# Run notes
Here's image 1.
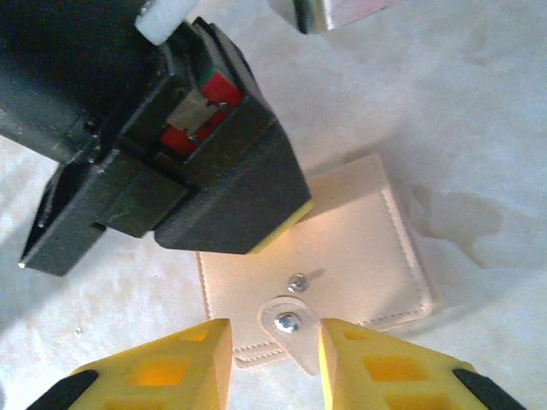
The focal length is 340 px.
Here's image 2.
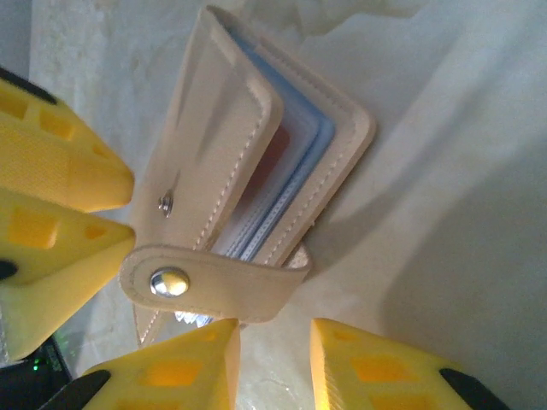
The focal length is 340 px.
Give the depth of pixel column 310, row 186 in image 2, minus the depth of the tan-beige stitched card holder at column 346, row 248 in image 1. -6.6 cm
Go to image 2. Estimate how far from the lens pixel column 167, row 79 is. 16.9 cm
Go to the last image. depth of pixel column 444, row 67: 7.5 cm
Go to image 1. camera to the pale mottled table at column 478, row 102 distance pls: 15.5 cm
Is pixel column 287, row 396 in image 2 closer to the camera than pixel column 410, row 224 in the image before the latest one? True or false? True
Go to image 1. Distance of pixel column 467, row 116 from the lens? 15.6 cm
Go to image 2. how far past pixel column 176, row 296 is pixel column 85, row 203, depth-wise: 3.3 cm
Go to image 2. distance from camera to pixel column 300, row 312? 10.6 cm
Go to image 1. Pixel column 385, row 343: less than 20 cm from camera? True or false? True
